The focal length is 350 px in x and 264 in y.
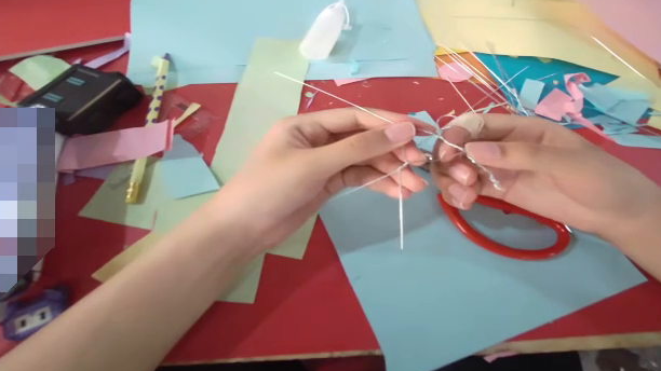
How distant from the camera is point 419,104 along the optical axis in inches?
11.63

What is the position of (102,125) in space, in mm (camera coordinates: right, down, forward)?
(-187, -67, 289)

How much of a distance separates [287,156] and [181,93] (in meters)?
0.19

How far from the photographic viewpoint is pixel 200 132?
0.968 ft

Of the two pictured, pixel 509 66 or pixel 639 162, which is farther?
pixel 509 66

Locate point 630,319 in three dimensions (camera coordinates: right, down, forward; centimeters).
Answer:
(19.0, 10.9, 24.0)

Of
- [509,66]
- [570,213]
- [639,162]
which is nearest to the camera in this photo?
[570,213]

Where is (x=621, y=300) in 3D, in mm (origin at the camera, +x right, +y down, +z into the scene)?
(185, 94, 238)

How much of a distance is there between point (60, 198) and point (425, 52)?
1.149ft

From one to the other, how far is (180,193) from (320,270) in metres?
0.13

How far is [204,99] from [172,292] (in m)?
0.20

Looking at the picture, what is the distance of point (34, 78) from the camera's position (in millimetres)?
319

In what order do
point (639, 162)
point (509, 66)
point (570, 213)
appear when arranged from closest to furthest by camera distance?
point (570, 213), point (639, 162), point (509, 66)

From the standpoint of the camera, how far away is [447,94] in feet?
0.99

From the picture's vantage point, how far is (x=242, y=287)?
251 millimetres

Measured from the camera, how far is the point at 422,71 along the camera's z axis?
1.006 ft

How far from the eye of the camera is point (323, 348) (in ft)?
0.79

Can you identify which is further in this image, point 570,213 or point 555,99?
point 555,99

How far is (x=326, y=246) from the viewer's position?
0.26 m

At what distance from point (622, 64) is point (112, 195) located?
48.2cm

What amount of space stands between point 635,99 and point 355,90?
258 mm

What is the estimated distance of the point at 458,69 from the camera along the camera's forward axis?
0.31m

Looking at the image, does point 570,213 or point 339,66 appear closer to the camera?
point 570,213
